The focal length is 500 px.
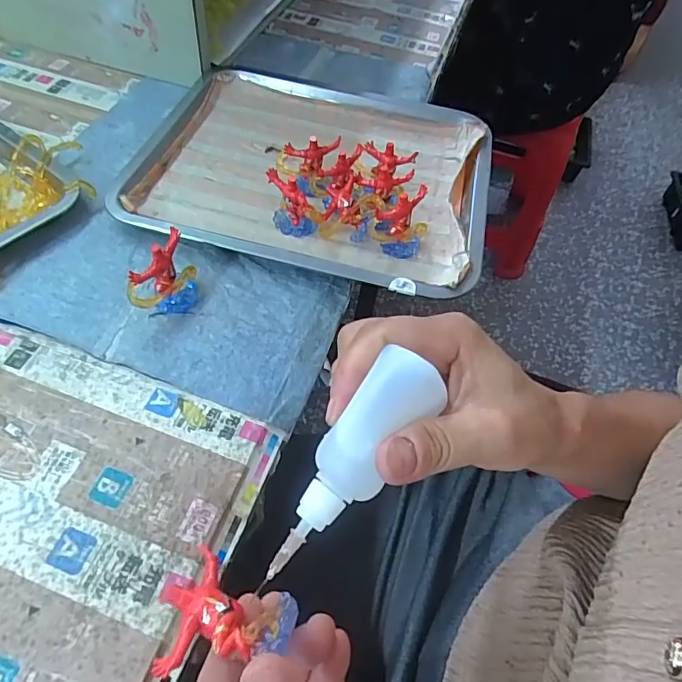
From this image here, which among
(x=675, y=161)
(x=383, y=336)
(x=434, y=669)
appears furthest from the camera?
(x=675, y=161)

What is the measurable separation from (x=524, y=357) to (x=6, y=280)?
1129 mm

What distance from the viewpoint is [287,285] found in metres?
0.39

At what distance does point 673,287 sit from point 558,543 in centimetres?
140.6

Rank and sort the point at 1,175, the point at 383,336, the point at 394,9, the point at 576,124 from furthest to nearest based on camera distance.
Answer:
the point at 576,124 > the point at 394,9 > the point at 1,175 > the point at 383,336

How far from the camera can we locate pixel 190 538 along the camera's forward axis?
28.3 cm

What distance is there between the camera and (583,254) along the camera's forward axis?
146.2 cm

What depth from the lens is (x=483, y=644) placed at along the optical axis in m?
0.31

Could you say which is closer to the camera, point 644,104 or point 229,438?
point 229,438

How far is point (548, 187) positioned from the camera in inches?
47.73

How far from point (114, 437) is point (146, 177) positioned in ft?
0.78

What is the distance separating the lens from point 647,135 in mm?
1831

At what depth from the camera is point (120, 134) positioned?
0.47 metres

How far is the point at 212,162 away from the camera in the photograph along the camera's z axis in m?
0.46

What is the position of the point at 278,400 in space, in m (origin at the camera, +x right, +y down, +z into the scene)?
(-0.043, 0.039, 0.334)

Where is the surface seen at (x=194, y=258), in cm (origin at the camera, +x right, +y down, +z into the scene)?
(-11.9, -6.8, 39.3)

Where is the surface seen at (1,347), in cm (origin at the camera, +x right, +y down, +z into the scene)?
(-23.4, 0.4, 33.1)

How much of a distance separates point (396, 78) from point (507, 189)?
1126 millimetres

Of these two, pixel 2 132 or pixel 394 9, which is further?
pixel 394 9

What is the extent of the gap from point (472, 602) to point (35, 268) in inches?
15.47

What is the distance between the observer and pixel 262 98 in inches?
20.41

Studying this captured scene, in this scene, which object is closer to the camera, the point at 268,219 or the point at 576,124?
the point at 268,219

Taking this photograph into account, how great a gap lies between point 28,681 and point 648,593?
0.944 feet
